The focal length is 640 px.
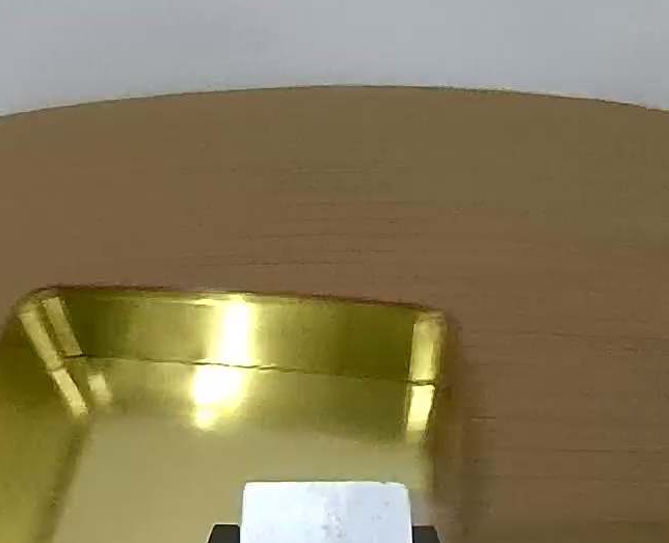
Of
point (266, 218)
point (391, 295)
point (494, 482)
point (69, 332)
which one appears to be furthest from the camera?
point (266, 218)

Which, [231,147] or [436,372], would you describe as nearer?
[436,372]

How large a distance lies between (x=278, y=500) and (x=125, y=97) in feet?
1.438

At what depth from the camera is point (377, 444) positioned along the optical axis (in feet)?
0.781

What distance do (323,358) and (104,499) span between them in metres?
0.105

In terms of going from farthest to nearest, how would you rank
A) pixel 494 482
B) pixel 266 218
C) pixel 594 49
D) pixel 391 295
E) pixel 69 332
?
pixel 594 49 > pixel 266 218 > pixel 391 295 > pixel 69 332 > pixel 494 482

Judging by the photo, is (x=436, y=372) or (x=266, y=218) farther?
(x=266, y=218)

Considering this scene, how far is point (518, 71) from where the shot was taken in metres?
0.427

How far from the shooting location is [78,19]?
16.94 inches

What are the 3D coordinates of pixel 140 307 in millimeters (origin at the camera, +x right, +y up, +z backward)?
(-78, -13, -249)

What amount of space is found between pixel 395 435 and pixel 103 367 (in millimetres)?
132

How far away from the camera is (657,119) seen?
41.7 cm

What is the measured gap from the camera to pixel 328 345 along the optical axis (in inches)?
9.98

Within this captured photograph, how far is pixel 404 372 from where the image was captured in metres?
0.254

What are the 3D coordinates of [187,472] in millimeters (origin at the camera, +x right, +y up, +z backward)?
(-57, -77, -234)

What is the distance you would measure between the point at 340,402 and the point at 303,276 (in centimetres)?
8.0

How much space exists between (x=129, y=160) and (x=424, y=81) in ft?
0.694

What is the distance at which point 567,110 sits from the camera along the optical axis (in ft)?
1.388

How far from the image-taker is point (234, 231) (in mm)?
342

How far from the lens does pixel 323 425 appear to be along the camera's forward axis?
0.246 m

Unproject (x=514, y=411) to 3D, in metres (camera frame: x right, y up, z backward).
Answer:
(0.074, -0.055, -0.248)

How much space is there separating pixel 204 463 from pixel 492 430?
0.115m

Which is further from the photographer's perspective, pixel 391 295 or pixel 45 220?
pixel 45 220
